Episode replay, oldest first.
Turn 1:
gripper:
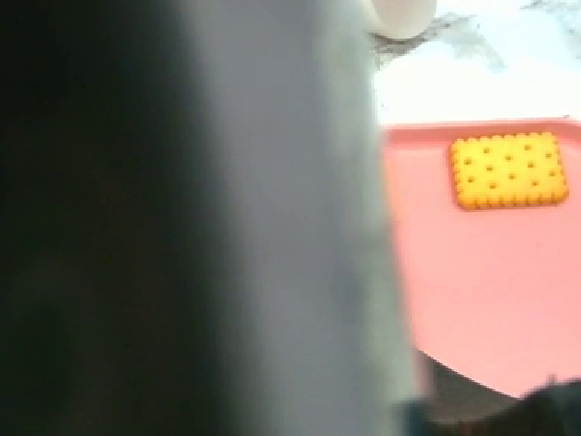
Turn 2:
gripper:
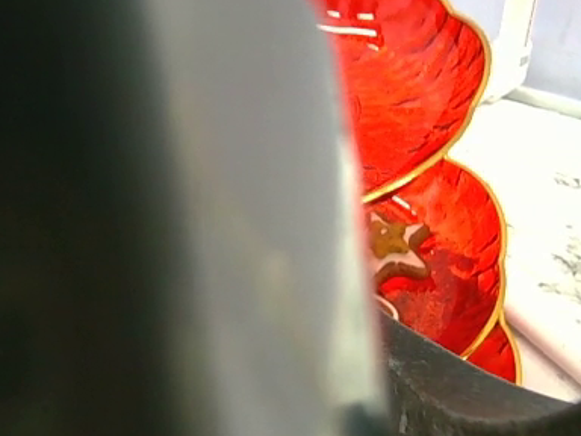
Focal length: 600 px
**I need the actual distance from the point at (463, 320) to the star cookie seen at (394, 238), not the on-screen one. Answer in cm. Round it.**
6

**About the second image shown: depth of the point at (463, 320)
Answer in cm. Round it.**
27

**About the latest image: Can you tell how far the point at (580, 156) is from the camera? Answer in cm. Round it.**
52

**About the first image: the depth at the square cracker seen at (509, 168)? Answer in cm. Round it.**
27

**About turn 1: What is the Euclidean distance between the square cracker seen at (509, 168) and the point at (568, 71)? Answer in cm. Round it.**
7

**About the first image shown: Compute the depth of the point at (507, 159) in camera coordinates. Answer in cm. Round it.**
27

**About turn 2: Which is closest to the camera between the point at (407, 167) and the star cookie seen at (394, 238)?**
point at (407, 167)

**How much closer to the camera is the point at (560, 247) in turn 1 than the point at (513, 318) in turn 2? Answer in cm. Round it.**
15

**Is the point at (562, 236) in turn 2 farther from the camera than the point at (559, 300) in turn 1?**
yes

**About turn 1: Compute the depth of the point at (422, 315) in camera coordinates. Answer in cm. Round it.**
26

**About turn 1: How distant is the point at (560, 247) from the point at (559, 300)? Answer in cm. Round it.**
2

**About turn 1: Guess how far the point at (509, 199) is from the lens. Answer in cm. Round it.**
27

